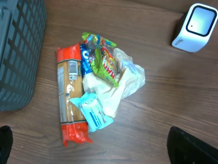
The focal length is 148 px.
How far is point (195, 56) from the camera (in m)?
0.506
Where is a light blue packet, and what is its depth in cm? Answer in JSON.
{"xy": [92, 111], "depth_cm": 39.8}
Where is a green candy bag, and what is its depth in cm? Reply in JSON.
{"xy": [104, 61], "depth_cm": 39.8}
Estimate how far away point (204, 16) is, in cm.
45.3
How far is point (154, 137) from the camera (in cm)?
43.8
